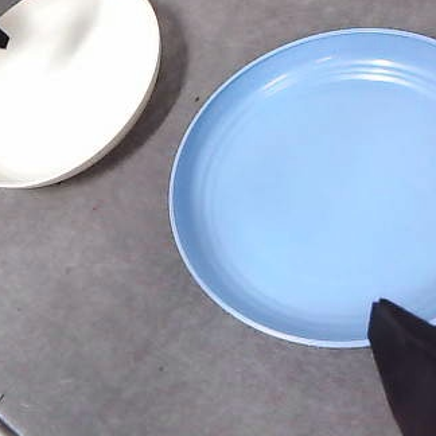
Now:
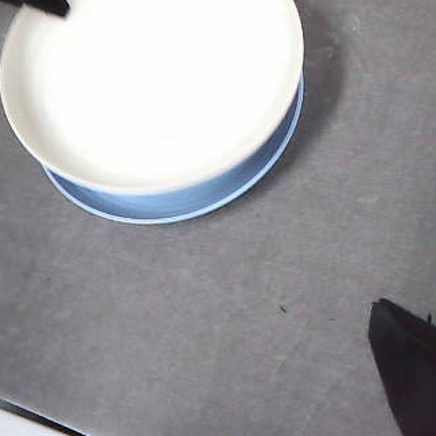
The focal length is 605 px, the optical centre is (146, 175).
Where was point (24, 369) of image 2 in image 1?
out of view
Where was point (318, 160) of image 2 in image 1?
out of view
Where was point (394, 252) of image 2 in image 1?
out of view
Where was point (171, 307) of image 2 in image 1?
out of view
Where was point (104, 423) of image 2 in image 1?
out of view
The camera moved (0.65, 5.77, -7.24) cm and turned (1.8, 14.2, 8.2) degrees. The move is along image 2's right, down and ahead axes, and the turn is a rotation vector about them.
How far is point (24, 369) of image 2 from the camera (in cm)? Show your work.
Same point in image 1: out of view, so can't triangulate
Estimated depth ≈ 40.0 cm
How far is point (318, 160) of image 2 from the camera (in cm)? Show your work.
Same point in image 1: out of view, so can't triangulate
Estimated depth ≈ 40.7 cm
